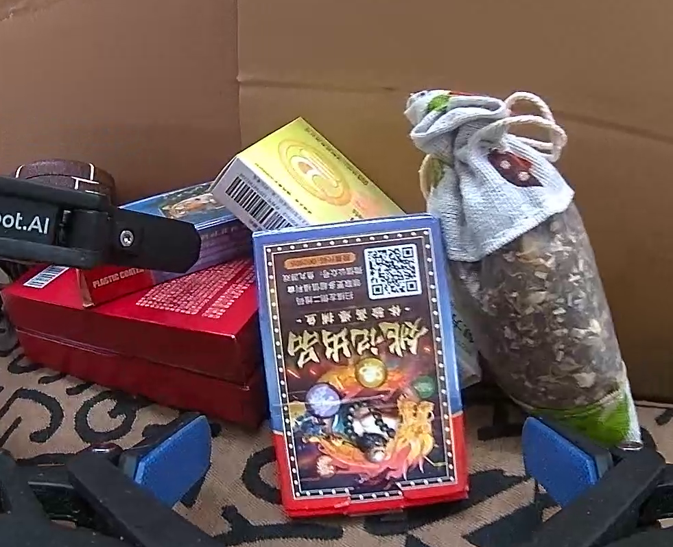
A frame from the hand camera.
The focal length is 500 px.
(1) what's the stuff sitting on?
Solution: tan fabric with black lettering
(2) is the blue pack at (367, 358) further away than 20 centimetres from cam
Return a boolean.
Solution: false
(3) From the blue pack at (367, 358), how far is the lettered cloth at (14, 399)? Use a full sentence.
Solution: The Euclidean distance from the blue pack at (367, 358) to the lettered cloth at (14, 399) measures 16.6 centimetres.
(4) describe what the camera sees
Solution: Several card-style boxes are piled up next to a drawstring bag of dried plant bits, with cardboard behind them and black gripper parts in the foreground.
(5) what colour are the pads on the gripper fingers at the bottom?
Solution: The pads are blue.
